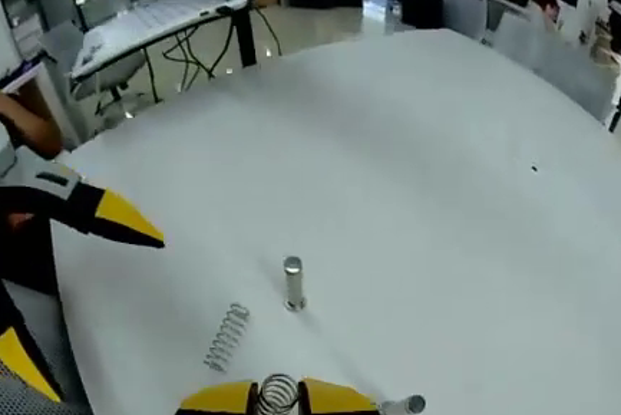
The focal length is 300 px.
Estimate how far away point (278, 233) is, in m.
0.281
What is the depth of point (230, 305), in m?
0.244
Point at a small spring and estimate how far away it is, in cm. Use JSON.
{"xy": [277, 394], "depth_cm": 11.4}
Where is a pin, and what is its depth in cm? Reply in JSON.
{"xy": [406, 407], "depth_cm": 13.5}
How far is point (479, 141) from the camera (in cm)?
33.9
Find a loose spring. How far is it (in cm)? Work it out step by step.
Pixel: (225, 336)
Edge pixels: (212, 370), (243, 306)
Size in the image = sqrt((243 - 212)^2 + (370 - 306)^2) = 71 px
True size ≈ 5.6 cm
Depth = focal length * true size / size in the image = 300 * 5.6 / 71 = 23.7 cm
